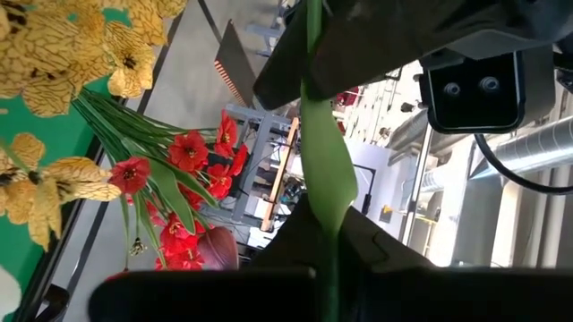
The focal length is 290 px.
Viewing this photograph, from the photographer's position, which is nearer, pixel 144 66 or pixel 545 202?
pixel 144 66

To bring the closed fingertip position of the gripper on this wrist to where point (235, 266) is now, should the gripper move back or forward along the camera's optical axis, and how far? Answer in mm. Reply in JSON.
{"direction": "forward", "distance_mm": 149}

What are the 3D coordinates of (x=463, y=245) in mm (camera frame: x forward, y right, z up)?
(2876, 1766, -859)

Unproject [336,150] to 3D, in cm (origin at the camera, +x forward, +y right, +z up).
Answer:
(9.8, 1.7, 0.3)

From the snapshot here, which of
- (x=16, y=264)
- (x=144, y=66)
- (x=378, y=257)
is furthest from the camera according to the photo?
(x=16, y=264)

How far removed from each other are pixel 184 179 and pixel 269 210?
269.6 centimetres

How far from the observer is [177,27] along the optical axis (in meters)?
2.156

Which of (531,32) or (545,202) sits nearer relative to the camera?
(531,32)

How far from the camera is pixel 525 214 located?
2.692 m

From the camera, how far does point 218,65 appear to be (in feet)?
9.782

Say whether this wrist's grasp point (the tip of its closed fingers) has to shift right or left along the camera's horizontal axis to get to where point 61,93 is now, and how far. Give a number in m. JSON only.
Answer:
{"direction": "left", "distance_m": 0.086}

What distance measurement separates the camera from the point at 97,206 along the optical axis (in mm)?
1743

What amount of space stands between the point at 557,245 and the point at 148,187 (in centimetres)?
316.2

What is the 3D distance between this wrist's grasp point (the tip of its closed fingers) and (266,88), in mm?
57

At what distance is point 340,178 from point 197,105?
2.879m

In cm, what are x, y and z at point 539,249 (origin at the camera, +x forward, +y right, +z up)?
(245.7, 216.0, -76.5)

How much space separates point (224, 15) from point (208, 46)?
37.8cm

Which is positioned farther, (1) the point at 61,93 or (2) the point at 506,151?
(2) the point at 506,151

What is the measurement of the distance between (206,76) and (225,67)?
391mm

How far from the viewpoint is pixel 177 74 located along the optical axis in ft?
7.590

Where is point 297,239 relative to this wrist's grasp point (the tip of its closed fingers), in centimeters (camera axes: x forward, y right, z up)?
(-4.1, -0.8, 0.0)

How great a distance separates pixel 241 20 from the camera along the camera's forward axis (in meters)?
3.193

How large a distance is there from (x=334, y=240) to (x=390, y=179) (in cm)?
426.2

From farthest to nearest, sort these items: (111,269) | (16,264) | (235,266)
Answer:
(111,269), (16,264), (235,266)

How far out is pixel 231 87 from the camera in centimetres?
347.9

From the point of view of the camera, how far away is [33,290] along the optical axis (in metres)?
0.436

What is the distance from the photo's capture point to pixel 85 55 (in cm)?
9.8
